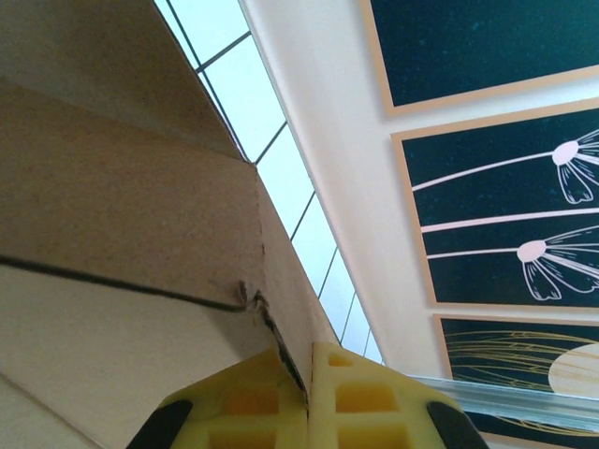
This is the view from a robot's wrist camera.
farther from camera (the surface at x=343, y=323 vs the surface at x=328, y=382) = the surface at x=343, y=323
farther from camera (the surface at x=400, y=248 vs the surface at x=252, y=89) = the surface at x=400, y=248
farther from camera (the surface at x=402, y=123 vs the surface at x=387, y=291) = the surface at x=387, y=291
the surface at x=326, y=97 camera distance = 432 mm
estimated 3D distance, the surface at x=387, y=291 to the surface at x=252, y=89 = 411 mm
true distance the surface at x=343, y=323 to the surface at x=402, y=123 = 288 mm
